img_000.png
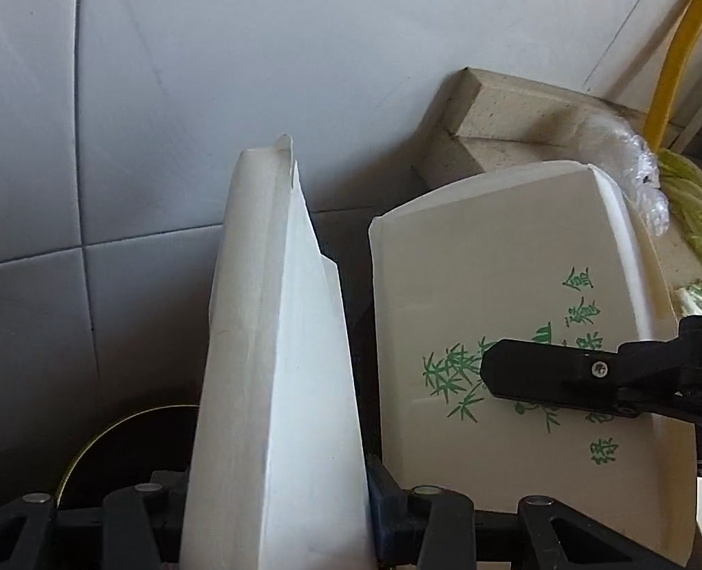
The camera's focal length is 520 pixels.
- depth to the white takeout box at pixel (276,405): 3.8 in
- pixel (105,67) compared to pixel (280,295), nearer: pixel (280,295)
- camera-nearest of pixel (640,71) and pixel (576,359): pixel (576,359)
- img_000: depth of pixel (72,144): 7.8 in
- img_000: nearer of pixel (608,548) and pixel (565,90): pixel (608,548)
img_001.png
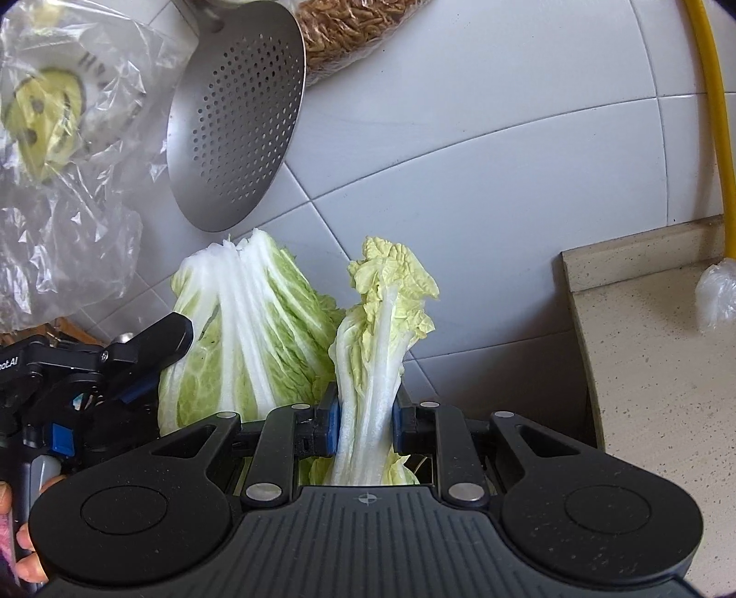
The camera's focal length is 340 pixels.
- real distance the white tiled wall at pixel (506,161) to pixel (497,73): 2.9 in
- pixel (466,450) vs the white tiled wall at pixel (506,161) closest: pixel (466,450)
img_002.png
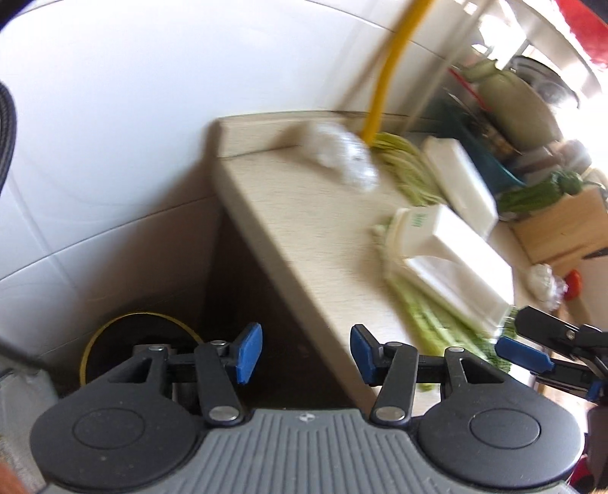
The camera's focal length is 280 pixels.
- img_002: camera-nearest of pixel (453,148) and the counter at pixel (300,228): the counter at pixel (300,228)
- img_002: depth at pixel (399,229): 10.5 in
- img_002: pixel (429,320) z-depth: 9.2 in
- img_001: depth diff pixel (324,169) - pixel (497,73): 3.4 in
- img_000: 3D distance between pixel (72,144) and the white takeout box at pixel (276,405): 6.7 in
